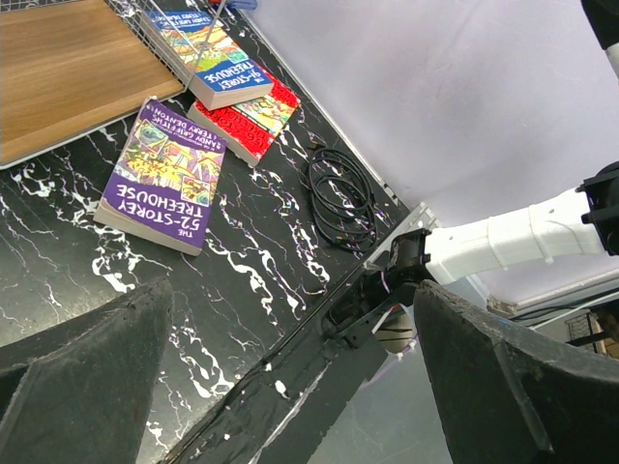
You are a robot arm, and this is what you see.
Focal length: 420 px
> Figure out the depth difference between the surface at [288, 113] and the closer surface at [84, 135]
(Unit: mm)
The surface at [288, 113] is farther by 224mm.
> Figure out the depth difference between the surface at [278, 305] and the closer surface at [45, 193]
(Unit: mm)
The surface at [278, 305] is farther by 109mm.
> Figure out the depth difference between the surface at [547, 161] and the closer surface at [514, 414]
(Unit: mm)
The surface at [547, 161] is farther by 636mm.
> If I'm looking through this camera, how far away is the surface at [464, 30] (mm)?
It's 692mm away.
